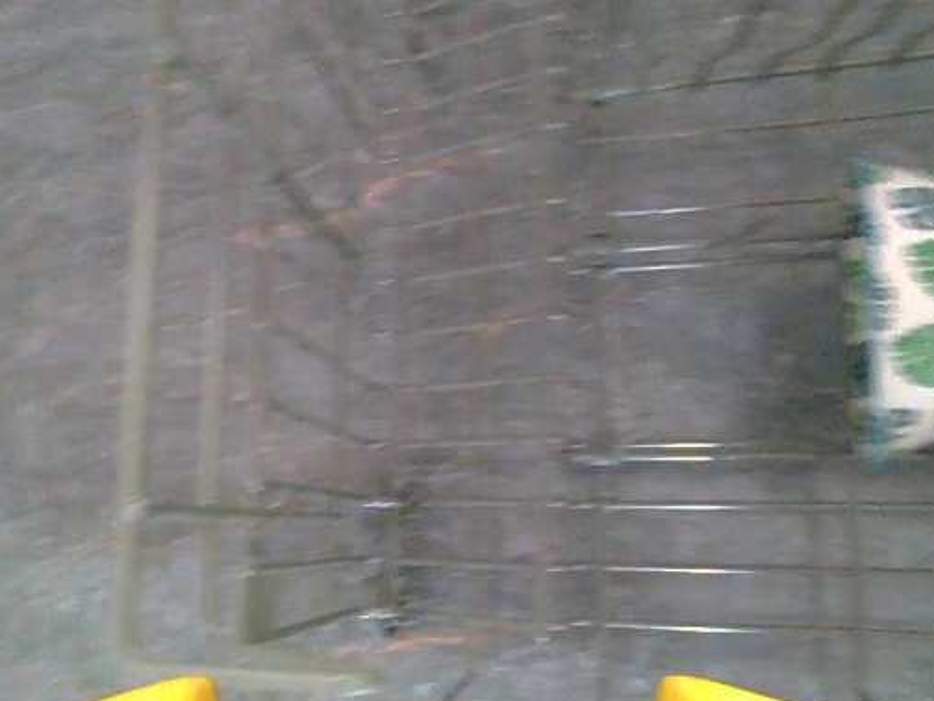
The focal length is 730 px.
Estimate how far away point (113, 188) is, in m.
0.477
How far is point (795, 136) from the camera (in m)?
0.378
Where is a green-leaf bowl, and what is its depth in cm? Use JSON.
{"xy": [929, 306], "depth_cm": 23.2}
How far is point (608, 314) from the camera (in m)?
0.388
